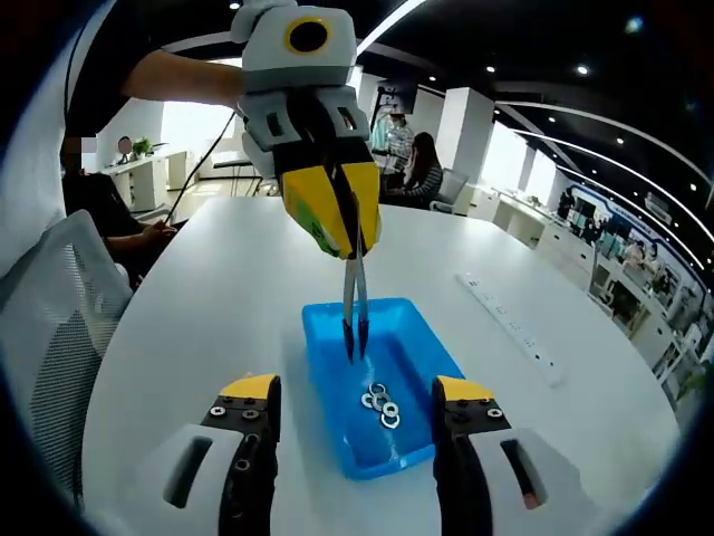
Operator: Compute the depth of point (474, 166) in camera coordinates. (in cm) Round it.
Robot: Around 365 centimeters.
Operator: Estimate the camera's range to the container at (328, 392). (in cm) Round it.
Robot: Close to 16 centimeters.
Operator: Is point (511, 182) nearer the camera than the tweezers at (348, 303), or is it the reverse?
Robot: It looks like the tweezers at (348, 303) is nearer.
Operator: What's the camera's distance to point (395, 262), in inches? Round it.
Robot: 18 inches.
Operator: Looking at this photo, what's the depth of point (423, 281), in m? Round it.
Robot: Roughly 0.41 meters from the viewpoint.
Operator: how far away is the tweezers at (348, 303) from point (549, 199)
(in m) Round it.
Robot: roughly 6.13 meters
